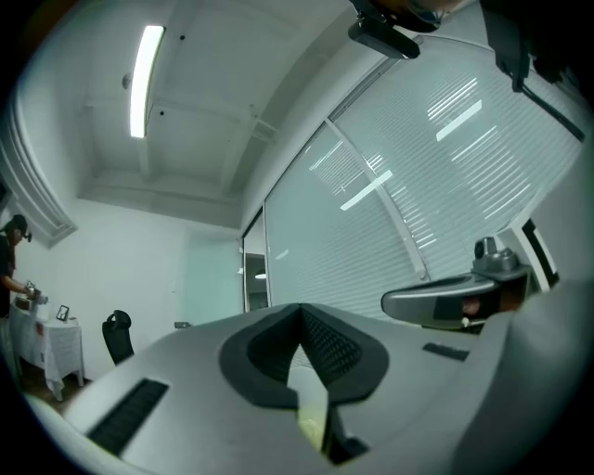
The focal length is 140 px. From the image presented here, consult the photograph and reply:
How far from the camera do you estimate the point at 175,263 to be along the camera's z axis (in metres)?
1.426

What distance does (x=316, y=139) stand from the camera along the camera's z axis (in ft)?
3.195

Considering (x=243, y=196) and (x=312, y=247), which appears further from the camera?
(x=243, y=196)

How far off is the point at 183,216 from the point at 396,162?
2.495 metres

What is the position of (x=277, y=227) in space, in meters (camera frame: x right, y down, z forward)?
(-0.172, -0.074, 1.204)

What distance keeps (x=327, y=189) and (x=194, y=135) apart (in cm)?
214.3

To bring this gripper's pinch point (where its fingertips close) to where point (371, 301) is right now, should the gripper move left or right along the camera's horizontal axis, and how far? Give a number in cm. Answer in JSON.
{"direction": "right", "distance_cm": 29.1}

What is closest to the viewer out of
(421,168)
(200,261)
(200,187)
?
(421,168)

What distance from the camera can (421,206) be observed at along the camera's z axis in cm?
40.5

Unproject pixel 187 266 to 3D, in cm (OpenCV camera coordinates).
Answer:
(-141.1, 38.9, 149.5)

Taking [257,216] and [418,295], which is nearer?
[418,295]

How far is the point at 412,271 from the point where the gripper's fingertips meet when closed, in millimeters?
494

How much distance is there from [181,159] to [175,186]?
0.473m

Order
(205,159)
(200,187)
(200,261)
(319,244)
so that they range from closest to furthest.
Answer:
(319,244) → (200,261) → (205,159) → (200,187)

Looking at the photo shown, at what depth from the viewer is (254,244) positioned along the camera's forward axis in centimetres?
231.8

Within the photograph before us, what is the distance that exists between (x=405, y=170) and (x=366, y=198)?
20.8cm

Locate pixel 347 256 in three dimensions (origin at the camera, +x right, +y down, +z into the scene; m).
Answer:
(0.233, 0.095, 0.631)

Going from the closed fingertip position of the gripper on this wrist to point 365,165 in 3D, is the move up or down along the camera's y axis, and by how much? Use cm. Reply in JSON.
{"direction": "up", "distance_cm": 39.9}

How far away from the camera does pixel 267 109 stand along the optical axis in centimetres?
145.4

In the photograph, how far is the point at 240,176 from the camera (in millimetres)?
2328

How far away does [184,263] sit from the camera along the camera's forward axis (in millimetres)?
1489

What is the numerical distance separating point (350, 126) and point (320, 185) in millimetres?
425

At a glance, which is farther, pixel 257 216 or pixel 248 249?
pixel 248 249

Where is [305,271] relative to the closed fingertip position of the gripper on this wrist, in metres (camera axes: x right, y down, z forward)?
(0.041, 0.161, 0.729)

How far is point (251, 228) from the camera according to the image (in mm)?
1963

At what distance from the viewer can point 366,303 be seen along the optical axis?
514 mm

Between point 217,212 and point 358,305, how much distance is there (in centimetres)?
236.1
